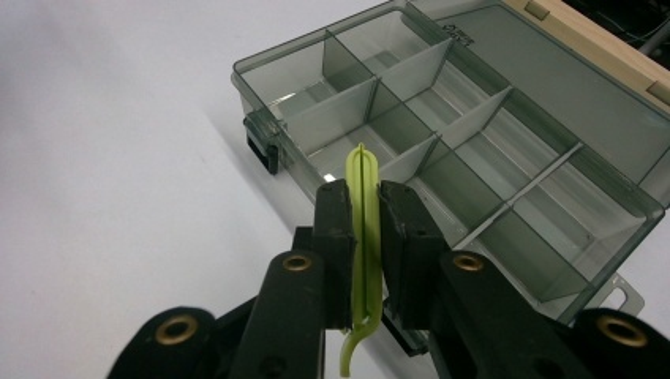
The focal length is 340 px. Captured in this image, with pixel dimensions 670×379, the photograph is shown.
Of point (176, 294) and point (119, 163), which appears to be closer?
point (176, 294)

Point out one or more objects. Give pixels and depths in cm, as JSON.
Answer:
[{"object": "open box", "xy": [506, 149], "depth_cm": 22.6}, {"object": "yellow-green clip", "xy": [362, 207], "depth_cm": 9.0}]

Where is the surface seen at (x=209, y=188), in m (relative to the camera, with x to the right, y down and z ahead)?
(-0.071, 0.000, 0.195)

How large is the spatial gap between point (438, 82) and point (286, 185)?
13.3cm

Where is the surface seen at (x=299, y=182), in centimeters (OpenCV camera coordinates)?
(-1.9, -0.4, 19.1)

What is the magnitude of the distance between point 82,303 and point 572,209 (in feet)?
0.888

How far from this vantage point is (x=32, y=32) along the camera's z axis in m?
0.240

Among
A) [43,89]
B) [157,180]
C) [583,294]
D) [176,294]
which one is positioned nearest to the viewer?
[583,294]

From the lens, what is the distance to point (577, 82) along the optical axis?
0.856 ft

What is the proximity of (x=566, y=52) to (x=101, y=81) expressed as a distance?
34.8 centimetres

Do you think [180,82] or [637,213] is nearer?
[637,213]

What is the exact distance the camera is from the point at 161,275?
170mm

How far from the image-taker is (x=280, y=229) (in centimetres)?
18.7

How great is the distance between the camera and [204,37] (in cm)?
25.5

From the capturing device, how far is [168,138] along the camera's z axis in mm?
209

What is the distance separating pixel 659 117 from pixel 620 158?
0.191ft

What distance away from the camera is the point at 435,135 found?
6.88 inches

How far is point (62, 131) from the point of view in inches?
8.03
